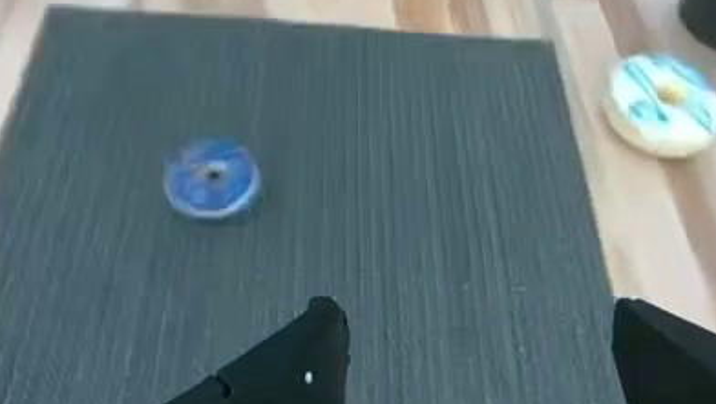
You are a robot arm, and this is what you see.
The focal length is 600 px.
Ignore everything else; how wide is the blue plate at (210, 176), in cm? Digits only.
5.2
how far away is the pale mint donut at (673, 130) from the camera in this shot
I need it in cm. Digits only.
39.0
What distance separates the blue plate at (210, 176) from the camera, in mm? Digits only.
334
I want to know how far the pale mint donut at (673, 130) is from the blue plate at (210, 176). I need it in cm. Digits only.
29.2
